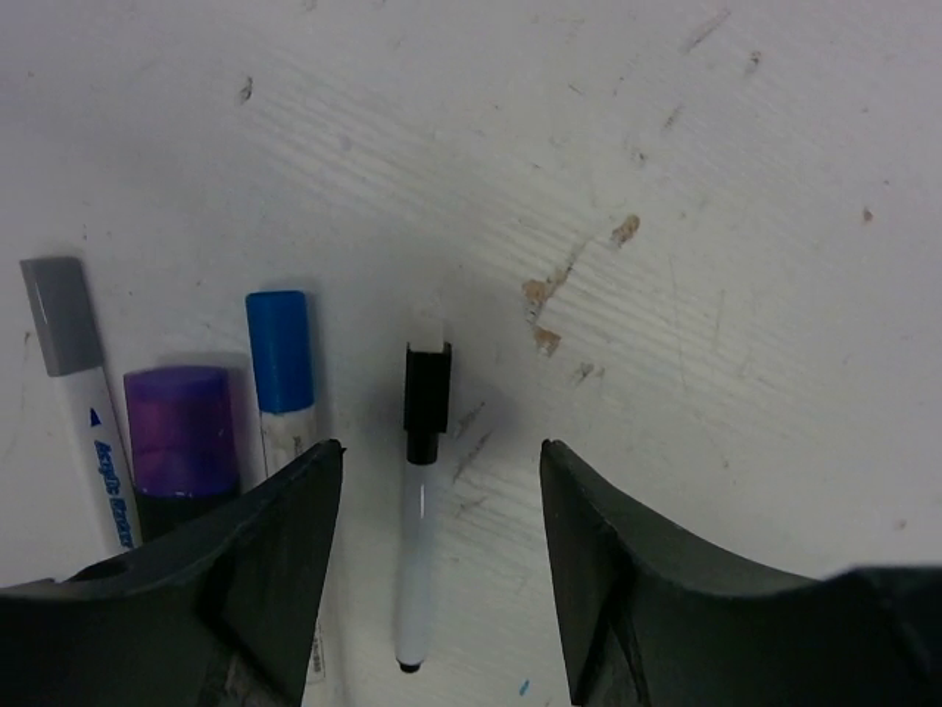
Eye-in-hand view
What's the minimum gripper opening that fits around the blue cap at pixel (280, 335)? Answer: 1.4 centimetres
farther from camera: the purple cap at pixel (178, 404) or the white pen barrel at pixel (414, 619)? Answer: The white pen barrel
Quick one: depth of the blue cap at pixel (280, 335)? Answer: 14.7 centimetres
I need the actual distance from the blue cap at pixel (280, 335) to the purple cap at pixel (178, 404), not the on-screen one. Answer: 3.2 centimetres
